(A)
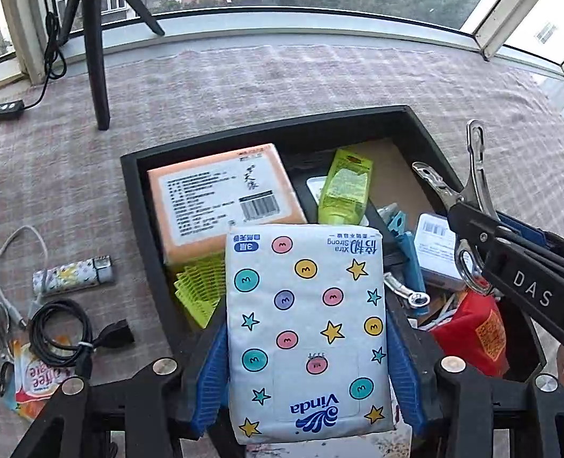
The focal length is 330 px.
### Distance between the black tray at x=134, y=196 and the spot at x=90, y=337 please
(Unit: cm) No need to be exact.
About 12 centimeters

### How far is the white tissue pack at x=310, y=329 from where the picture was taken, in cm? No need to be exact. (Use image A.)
About 10 centimeters

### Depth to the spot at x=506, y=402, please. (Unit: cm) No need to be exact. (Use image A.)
About 6 centimeters

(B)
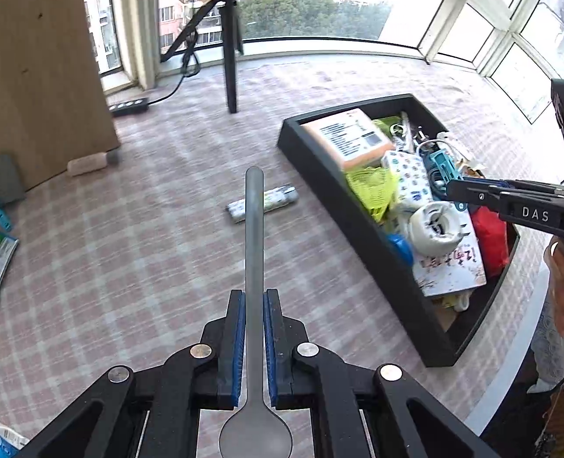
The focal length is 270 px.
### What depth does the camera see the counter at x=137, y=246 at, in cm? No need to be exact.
About 25 centimeters

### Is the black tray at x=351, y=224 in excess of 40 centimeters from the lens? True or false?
False

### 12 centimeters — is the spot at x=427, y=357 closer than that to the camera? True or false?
False

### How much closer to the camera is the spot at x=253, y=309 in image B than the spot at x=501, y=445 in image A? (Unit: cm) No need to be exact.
15 centimeters

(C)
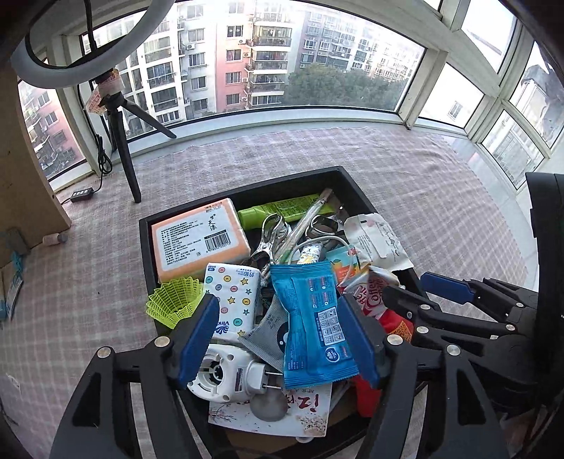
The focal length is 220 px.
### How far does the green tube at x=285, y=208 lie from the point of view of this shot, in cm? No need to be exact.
About 31 centimeters

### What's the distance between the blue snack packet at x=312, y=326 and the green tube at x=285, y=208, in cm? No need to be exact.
About 18 centimeters

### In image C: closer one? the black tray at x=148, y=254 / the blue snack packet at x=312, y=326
The blue snack packet

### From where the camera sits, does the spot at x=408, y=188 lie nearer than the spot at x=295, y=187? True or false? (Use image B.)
True

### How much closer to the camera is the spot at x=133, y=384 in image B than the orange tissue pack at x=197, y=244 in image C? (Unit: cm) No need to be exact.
18 centimeters

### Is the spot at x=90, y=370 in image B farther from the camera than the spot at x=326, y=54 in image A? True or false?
False

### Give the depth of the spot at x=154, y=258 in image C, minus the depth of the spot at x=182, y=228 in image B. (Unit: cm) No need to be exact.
-4 centimeters

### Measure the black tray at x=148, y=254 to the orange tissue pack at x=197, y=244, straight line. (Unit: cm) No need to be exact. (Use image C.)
About 6 centimeters

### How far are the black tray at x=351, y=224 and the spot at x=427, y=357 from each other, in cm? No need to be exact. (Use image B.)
About 18 centimeters

